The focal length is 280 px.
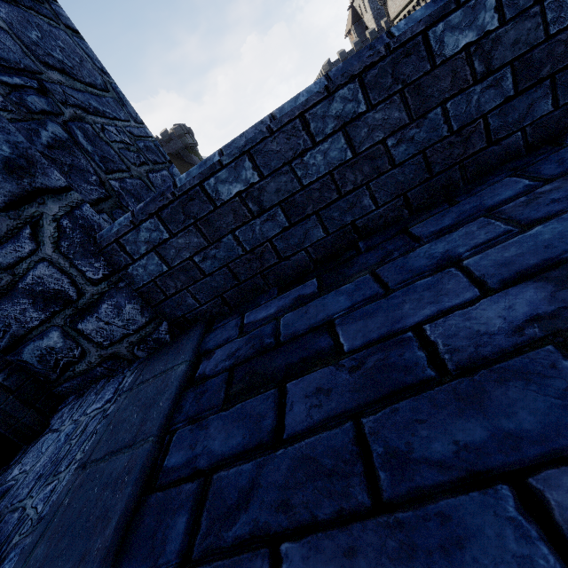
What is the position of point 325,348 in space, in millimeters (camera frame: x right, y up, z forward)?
(200, -311, 1373)

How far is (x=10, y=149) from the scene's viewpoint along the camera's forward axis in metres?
1.84

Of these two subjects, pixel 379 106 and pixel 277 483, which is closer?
pixel 277 483

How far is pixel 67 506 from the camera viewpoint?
134 cm

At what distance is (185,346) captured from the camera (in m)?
2.11

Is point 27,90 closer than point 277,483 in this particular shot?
No

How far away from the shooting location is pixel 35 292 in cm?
212

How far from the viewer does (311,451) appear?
3.11 ft

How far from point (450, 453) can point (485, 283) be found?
72cm

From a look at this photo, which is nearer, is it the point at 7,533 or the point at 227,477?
the point at 227,477

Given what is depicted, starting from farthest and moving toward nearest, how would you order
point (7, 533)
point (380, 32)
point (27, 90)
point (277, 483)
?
point (380, 32) > point (27, 90) > point (7, 533) > point (277, 483)

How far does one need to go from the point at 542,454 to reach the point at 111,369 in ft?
9.21

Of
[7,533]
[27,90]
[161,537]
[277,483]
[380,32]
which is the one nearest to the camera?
[277,483]

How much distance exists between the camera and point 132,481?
48.9 inches

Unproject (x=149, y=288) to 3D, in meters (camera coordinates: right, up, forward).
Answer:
(-1.06, -0.04, 2.23)

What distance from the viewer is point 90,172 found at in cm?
273

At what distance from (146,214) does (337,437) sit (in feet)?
5.95

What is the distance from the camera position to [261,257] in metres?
2.11

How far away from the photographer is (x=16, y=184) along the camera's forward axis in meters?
1.82

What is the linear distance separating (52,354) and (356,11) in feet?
278

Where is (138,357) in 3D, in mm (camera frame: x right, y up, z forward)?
(-1242, -623, 2416)

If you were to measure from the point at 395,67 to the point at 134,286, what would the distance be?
226cm

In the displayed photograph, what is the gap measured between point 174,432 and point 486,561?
51.0 inches
